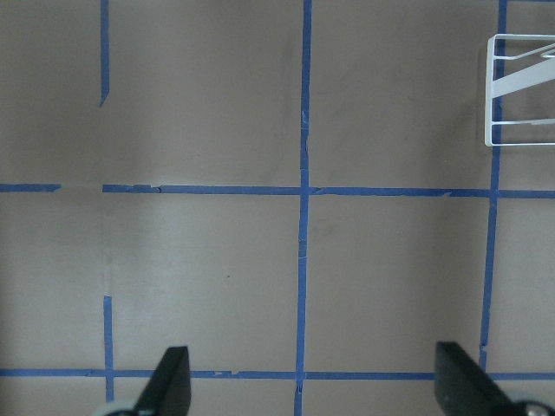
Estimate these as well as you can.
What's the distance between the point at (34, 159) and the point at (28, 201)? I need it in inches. I get 2.1 inches.
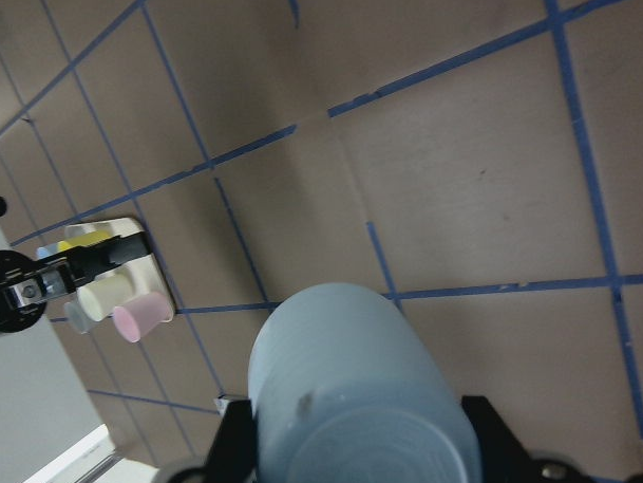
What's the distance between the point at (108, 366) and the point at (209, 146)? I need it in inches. I get 33.4 inches.
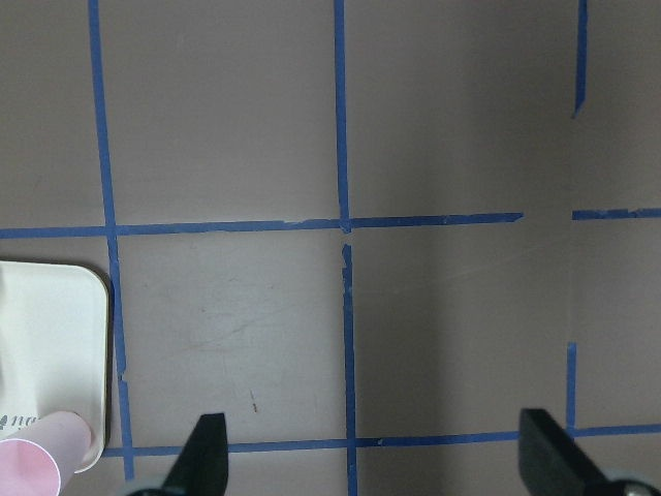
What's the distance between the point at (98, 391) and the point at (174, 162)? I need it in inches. I get 10.0 inches.
